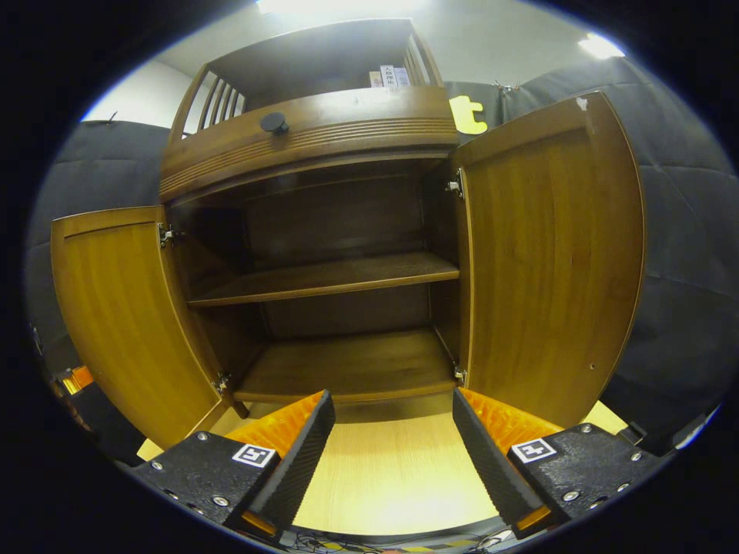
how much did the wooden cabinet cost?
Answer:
can't tell from the photo
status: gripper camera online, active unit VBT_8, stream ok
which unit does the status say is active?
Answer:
VBT_8
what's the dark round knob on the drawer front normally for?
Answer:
pulling the drawer open
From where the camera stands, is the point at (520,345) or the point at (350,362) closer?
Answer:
point at (520,345)
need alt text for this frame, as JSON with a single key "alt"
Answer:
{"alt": "Fisheye view of a brown wooden cabinet with both doors open and empty shelves, with two gripper fingers in the foreground"}
